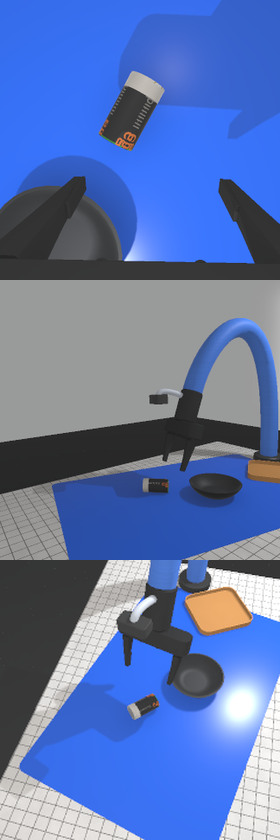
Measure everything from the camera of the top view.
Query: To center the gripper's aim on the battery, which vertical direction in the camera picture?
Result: up
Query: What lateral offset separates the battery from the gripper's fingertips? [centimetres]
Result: left by 1.7cm
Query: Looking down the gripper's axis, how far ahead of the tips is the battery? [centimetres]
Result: about 3.7cm
